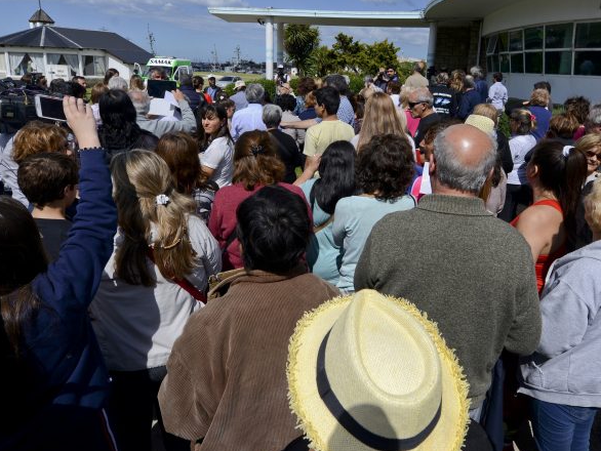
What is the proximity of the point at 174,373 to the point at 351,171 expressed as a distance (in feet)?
6.41

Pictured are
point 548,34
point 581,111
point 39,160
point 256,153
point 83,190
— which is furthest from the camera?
point 548,34

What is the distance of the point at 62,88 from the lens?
7.88 meters

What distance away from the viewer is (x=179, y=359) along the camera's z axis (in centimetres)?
176

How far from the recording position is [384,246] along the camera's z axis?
6.46 feet

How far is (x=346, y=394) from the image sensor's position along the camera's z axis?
3.82ft

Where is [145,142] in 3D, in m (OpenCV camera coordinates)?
(-1.41, -0.75, 4.15)

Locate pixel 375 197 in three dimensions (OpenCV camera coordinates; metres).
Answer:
(0.48, -0.18, 2.92)

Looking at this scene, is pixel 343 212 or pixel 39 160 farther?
pixel 343 212

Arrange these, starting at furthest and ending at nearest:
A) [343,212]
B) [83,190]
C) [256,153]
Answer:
[256,153]
[343,212]
[83,190]

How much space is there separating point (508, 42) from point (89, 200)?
67.5 feet

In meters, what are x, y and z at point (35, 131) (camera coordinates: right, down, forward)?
(-1.98, -0.70, 3.43)

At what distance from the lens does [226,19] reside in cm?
2715

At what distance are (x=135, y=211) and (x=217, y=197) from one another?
1116mm

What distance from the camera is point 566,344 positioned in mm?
2078

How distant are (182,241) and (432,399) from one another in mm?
1590

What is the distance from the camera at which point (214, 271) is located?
2.71 meters

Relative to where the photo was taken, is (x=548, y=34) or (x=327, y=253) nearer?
(x=327, y=253)

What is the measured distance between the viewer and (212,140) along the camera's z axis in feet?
16.8

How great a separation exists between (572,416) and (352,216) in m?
1.53

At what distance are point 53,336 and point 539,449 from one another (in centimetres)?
232

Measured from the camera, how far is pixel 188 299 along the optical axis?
2440 millimetres

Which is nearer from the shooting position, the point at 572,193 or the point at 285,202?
the point at 285,202
